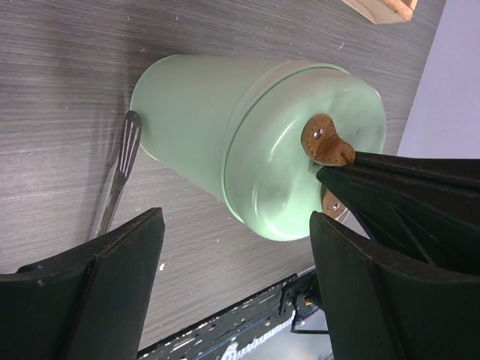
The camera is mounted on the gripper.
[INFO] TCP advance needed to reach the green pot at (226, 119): 4.5 cm.
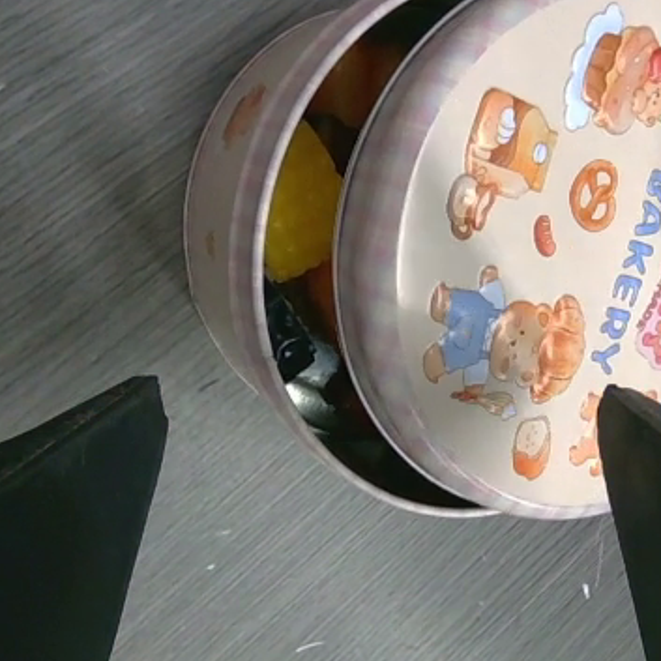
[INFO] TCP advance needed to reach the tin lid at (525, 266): 2.6 cm.
